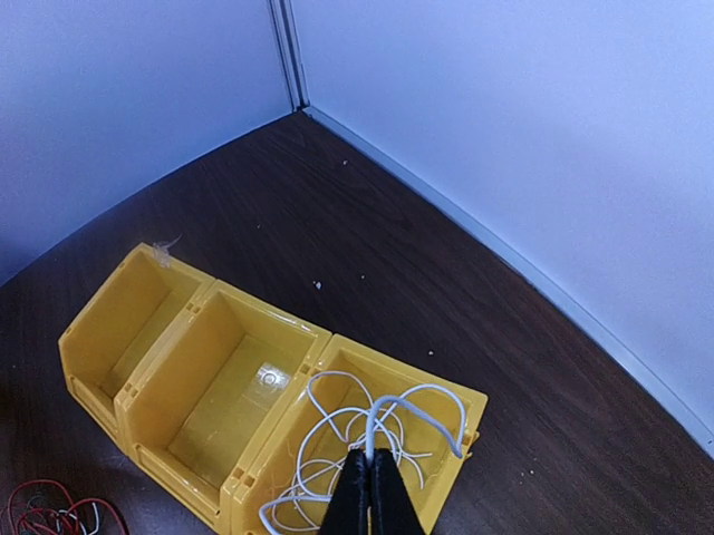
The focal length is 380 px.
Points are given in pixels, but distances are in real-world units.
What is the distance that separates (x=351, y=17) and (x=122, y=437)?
54.6cm

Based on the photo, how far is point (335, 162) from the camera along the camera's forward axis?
1.753ft

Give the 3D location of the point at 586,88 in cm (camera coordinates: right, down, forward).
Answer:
(17.8, -14.1, 24.3)

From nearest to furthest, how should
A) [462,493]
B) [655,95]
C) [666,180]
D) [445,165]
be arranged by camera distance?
[655,95]
[666,180]
[462,493]
[445,165]

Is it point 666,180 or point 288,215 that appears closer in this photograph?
point 666,180

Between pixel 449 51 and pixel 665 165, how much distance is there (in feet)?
0.782

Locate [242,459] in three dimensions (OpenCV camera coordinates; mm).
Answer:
(-79, 129, 219)

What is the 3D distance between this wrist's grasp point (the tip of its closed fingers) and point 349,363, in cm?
18.4

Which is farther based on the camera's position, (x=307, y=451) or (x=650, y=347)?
(x=650, y=347)

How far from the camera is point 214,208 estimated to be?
495 mm

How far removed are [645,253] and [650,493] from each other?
0.716 ft

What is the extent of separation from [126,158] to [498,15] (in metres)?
0.607

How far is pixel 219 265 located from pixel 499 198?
33.4 centimetres

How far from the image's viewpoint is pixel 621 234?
0.281m

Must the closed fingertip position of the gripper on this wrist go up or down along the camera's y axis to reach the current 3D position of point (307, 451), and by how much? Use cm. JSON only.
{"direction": "down", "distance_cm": 9.3}

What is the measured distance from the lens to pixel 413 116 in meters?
0.456

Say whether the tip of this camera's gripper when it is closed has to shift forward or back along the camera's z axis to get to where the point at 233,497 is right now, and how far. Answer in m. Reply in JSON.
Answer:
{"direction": "forward", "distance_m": 0.111}

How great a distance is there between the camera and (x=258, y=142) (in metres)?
0.593

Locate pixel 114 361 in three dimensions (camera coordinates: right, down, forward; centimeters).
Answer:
(-27.4, 10.7, 34.7)

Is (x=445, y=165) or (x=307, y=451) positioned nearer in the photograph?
(x=307, y=451)

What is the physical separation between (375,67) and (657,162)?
0.368 m

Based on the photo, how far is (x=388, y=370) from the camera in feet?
0.839

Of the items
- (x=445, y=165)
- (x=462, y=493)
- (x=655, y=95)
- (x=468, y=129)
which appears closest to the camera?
(x=655, y=95)

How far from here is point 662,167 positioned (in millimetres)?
219

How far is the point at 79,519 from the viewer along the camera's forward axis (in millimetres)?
242

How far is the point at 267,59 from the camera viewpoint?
23.87 inches

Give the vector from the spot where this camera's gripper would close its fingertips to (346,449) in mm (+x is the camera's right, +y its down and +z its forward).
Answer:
(-15, 98, 196)
